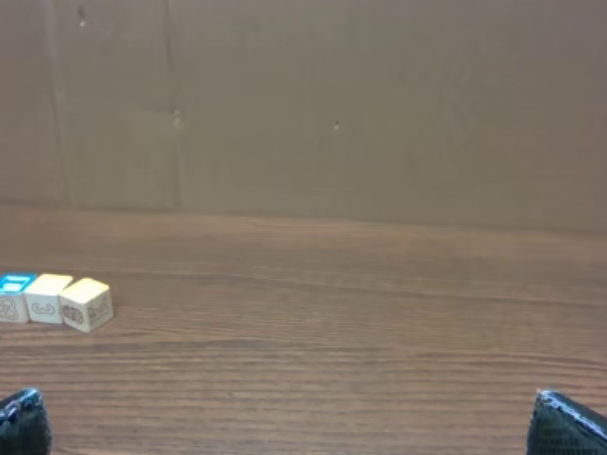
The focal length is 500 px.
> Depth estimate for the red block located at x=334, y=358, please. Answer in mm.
not visible
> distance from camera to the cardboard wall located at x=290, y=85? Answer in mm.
576 millimetres
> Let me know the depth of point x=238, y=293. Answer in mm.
473 millimetres
